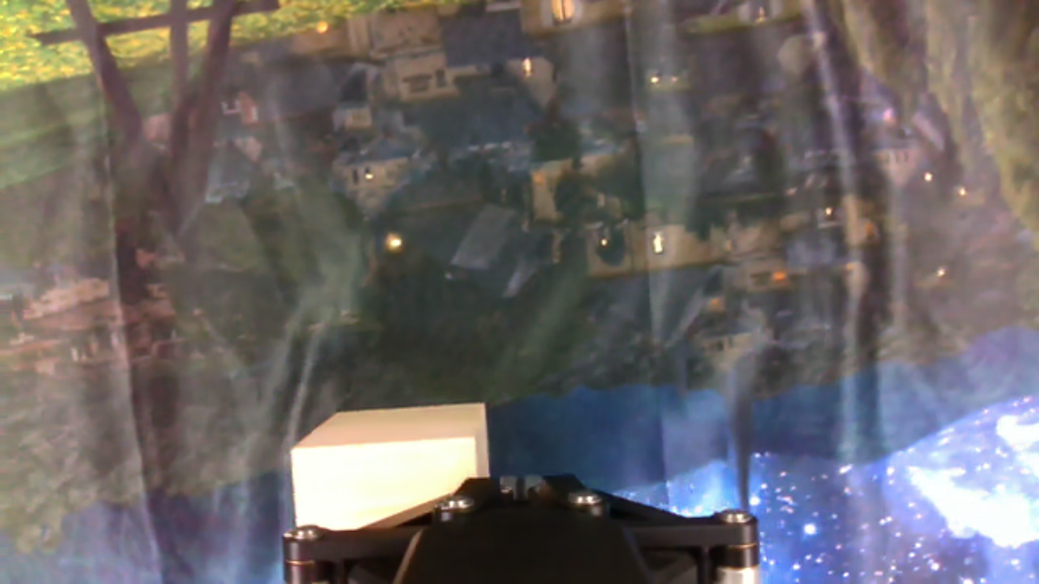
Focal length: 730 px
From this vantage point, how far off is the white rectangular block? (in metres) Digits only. 0.240
